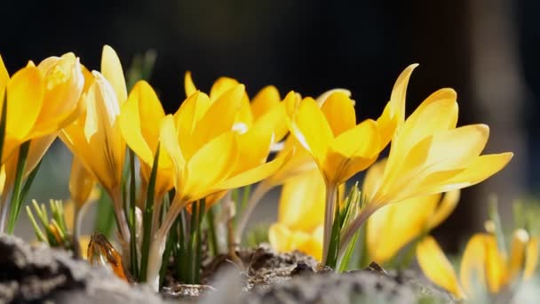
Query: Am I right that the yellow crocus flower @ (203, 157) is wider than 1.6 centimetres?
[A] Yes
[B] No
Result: [A]
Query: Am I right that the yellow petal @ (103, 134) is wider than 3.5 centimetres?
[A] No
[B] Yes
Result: [A]
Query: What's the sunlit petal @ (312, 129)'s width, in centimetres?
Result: 1 centimetre
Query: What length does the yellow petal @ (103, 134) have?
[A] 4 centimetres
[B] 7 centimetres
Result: [A]
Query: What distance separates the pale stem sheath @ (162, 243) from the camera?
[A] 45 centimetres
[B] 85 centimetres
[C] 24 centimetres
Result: [A]
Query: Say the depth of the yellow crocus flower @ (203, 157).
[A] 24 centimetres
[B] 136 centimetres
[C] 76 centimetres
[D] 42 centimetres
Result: [D]
